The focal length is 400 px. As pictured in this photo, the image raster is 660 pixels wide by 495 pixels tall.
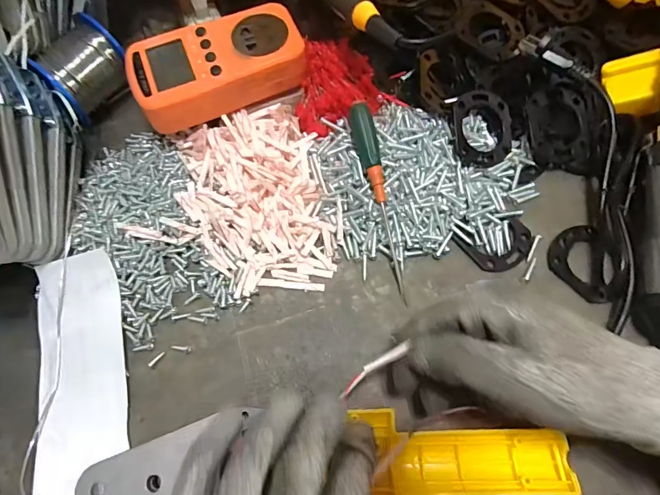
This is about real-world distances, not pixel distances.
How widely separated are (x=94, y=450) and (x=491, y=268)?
0.298m

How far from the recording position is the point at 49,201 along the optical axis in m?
0.275

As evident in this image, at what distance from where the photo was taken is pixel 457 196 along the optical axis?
1.032 ft

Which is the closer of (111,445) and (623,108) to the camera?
(111,445)

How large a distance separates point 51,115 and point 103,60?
6.4 centimetres

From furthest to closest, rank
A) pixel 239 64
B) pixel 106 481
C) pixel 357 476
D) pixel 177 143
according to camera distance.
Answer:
pixel 177 143 > pixel 239 64 > pixel 106 481 > pixel 357 476

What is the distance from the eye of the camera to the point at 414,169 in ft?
1.021

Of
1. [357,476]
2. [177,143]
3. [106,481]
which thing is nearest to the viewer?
[357,476]

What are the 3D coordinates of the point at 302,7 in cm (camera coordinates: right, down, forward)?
(-2.4, -19.6, 33.1)

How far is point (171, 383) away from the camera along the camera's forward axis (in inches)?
10.49

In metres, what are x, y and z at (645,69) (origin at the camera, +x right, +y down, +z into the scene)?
(0.242, -0.137, 0.329)

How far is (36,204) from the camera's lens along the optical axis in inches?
10.36

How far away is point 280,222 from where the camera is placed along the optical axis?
298 millimetres

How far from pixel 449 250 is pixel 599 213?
11.4 cm

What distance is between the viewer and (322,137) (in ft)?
1.028

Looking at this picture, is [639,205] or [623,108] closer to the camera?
[639,205]

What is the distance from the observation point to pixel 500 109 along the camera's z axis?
324 mm

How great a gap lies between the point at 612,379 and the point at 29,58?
415 mm

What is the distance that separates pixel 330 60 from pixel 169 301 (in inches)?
8.60

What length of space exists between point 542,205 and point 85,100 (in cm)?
37.5

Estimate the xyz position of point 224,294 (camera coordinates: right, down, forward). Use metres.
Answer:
(-0.077, 0.034, 0.287)

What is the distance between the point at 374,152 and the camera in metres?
0.294
